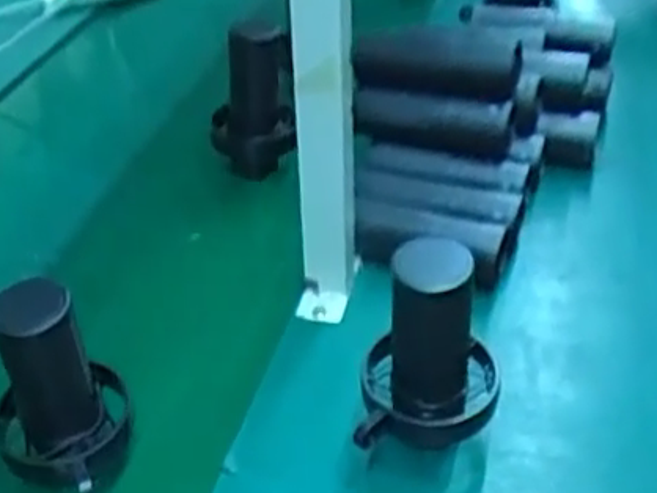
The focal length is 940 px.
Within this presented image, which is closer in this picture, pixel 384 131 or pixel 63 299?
pixel 63 299

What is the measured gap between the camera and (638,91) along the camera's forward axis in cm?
118.3

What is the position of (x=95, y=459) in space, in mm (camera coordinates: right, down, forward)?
(-166, 152, 661)

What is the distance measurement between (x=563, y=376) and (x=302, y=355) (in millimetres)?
218

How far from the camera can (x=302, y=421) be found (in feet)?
2.445

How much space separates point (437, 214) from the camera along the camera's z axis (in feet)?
2.844

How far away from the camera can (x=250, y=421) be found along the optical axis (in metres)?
0.745

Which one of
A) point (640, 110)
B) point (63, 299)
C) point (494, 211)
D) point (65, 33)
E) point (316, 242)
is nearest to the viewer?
point (63, 299)

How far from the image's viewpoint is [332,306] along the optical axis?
0.834 m

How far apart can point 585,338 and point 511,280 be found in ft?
0.273

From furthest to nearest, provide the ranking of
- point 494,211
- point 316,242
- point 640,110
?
point 640,110 > point 316,242 > point 494,211

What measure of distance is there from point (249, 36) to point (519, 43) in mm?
293

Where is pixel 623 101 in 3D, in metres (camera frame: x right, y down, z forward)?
(0.354, -0.175, 1.145)

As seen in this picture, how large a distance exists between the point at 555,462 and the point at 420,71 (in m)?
0.421

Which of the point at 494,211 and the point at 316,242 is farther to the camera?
the point at 316,242

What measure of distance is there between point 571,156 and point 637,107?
0.200m

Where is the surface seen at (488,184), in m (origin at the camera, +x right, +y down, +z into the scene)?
(0.157, -0.061, 0.930)

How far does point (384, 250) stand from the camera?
0.870 m

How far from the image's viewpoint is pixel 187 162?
3.305 feet

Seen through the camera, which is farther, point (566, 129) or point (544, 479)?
point (566, 129)

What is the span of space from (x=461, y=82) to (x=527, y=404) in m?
0.354

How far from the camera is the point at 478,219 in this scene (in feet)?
2.836

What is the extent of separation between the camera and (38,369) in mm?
626
